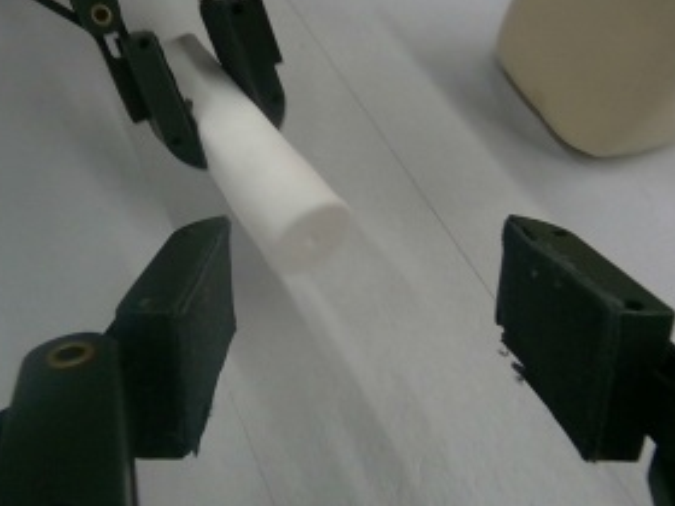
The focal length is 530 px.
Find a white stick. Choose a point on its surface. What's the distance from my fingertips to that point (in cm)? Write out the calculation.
Where the fingertips would meet: pixel (361, 256), depth: about 11.2 cm
White stick: pixel (290, 210), depth: about 12.1 cm
Ahead = object depth - fingertip depth = 12.1 - 11.2 = 0.9 cm
Right of the fingertips: about -1.6 cm
Down from the fingertips: about -1.0 cm
Straight-line distance = sqrt(ahead^2 + right^2 + down^2) = sqrt(0.9^2 + (-1.6)^2 + (-1.0)^2) = 2.1 cm
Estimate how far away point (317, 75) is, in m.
0.226
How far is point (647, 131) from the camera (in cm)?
19.6
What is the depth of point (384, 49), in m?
0.240
